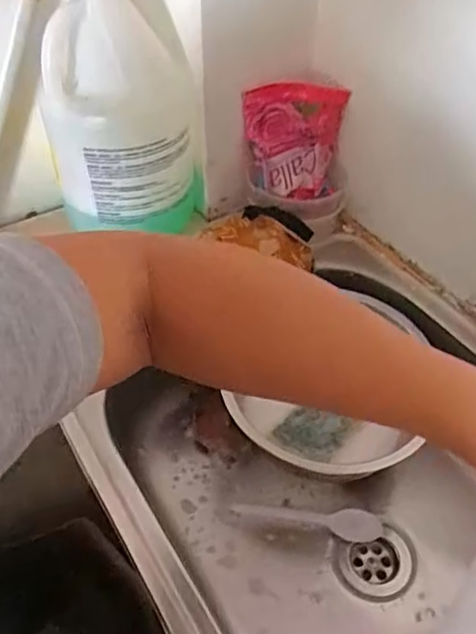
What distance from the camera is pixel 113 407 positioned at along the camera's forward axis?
634mm

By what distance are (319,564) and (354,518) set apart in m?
0.056

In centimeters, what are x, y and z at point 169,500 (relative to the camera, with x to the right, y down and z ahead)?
(-6.9, 18.5, 59.5)

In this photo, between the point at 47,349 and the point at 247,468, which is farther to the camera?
the point at 247,468

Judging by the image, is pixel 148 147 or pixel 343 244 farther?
pixel 343 244

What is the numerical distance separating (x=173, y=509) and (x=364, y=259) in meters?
0.337

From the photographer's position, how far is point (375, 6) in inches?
25.89

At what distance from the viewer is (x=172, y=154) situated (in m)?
0.575

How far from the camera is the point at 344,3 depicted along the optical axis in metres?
0.641

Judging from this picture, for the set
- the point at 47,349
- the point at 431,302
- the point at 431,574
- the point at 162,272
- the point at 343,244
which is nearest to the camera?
the point at 47,349

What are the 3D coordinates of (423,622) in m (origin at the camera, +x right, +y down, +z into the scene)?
(0.163, 0.269, 0.514)

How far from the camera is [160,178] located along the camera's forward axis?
1.940 feet

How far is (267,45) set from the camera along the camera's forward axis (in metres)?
0.689

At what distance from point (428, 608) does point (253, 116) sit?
508 millimetres

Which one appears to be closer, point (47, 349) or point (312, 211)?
point (47, 349)

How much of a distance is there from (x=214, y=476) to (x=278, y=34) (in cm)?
50.6

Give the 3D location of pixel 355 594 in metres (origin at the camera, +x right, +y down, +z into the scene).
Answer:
(0.107, 0.254, 0.536)

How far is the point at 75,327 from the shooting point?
0.246 metres

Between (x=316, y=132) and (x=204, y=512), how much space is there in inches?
16.43

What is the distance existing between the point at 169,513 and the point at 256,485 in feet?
0.297

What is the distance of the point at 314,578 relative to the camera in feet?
1.787

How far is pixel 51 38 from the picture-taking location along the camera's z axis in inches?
19.22

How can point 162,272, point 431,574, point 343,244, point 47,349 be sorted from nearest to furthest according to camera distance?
point 47,349 < point 162,272 < point 431,574 < point 343,244
